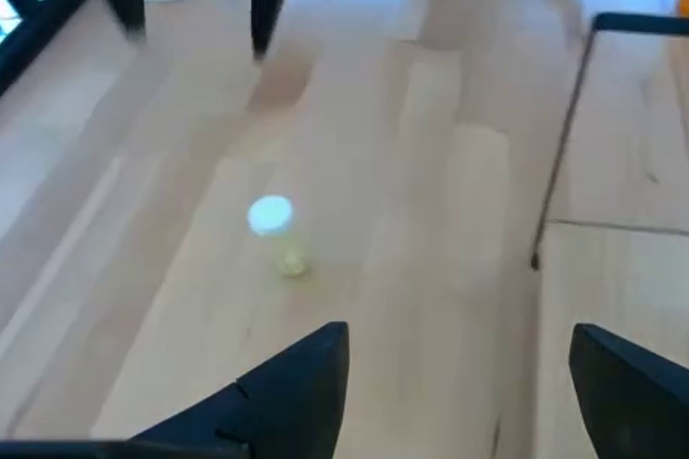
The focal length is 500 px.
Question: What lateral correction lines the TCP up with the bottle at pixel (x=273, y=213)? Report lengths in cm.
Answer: For the bottle at pixel (x=273, y=213): 9.7 cm left.

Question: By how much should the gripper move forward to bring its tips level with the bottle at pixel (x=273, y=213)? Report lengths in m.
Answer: 0.197 m more.

